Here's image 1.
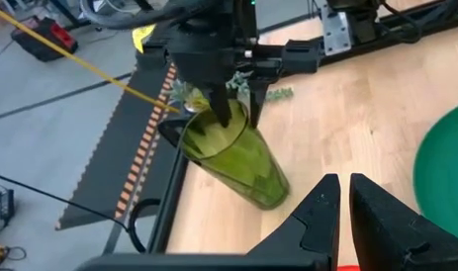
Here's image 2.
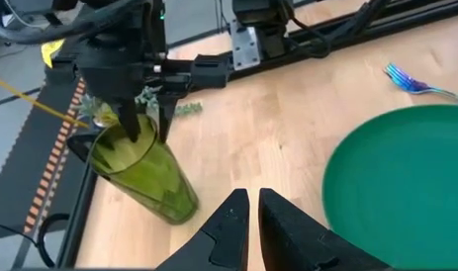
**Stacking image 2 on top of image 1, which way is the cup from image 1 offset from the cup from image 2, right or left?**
right

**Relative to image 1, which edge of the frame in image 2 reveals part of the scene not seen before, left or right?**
right

